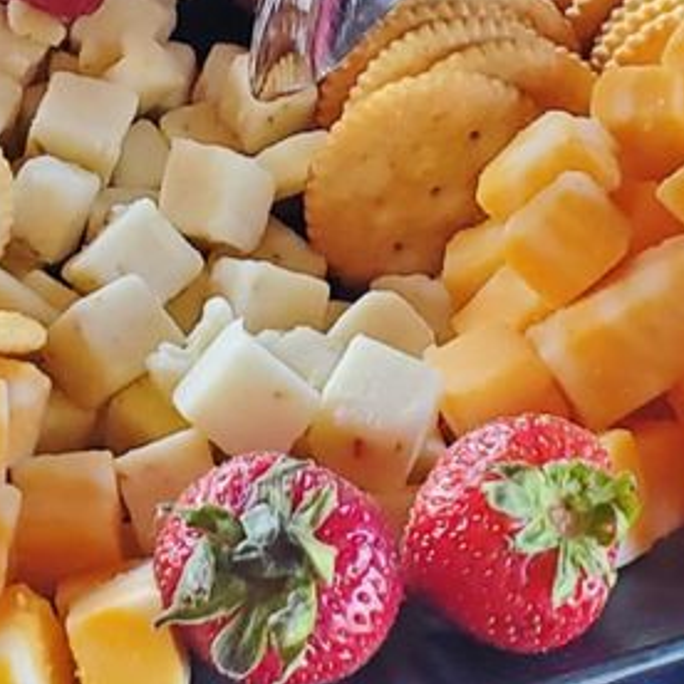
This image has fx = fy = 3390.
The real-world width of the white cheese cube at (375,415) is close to 2.2 centimetres.
